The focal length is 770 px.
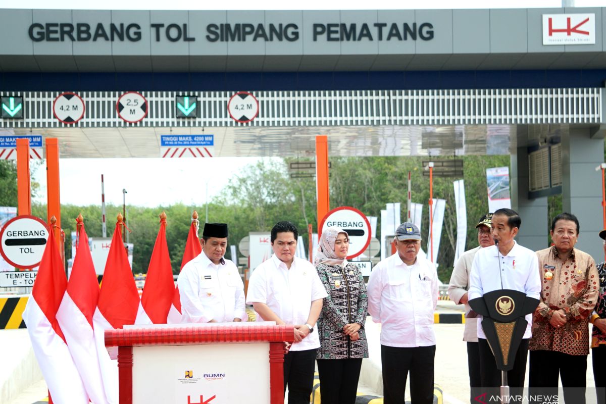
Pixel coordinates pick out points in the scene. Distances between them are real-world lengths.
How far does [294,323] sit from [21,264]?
17.0ft

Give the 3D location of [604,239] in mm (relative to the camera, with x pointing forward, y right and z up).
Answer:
(5777, 2262, -279)

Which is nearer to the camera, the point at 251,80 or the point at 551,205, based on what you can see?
the point at 251,80

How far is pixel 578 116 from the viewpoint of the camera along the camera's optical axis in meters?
12.2

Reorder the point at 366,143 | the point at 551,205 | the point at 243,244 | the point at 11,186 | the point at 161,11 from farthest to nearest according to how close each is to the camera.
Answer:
the point at 551,205, the point at 11,186, the point at 243,244, the point at 366,143, the point at 161,11

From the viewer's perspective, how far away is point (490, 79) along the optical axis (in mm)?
12414

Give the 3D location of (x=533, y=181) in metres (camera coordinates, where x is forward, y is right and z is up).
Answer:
(15.96, 4.78, 0.42)

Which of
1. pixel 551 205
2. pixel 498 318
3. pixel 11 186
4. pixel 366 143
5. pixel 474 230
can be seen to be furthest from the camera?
pixel 474 230

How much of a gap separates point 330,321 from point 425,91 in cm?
742

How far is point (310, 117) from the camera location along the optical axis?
477 inches

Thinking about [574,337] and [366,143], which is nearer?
[574,337]

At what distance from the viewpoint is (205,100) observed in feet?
39.4

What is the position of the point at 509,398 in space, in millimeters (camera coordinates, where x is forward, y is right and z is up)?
(4988, 1337, -1272)

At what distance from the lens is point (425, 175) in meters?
16.7

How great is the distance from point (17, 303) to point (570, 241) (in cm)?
1076

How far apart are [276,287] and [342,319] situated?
1.71ft

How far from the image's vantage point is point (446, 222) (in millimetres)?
49875

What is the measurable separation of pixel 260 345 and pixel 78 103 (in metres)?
8.46

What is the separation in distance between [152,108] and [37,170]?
121ft

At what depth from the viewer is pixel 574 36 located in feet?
37.6

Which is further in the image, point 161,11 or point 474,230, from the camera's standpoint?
point 474,230

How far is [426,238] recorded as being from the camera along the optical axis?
51750 mm

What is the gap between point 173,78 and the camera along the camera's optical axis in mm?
12188
